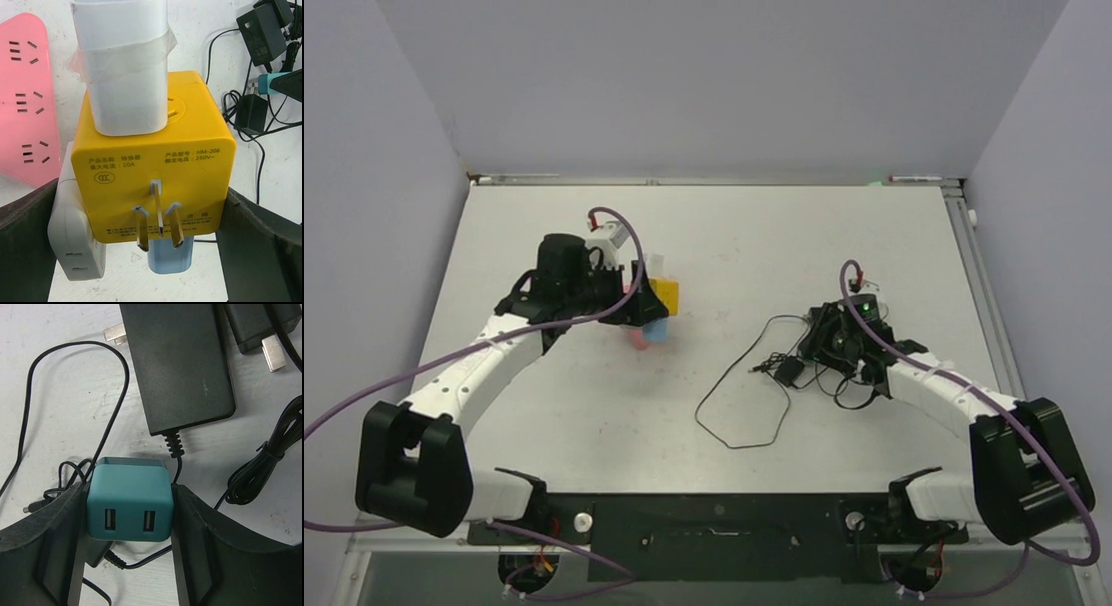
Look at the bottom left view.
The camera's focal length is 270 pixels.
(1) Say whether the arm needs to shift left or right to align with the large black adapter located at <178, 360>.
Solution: right
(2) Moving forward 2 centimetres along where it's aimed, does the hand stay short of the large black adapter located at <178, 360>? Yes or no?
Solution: yes
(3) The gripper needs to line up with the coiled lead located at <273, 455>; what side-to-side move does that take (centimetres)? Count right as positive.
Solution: 6.9
